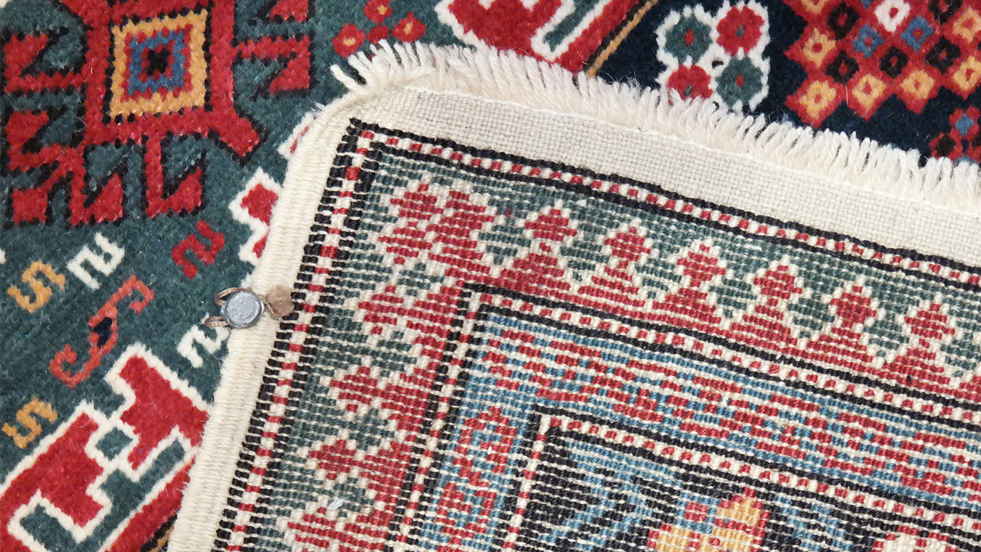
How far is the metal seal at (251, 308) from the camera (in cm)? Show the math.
Endpoints: (208, 316), (291, 312)
True size ~ 2.4 cm
Size in pixels = sqrt((291 - 208)**2 + (316 - 312)**2) = 83 px
Focal length ~ 2610 px
Distance = focal length * true size / size in pixels = 2610 * 2.4 / 83 = 75.5 cm
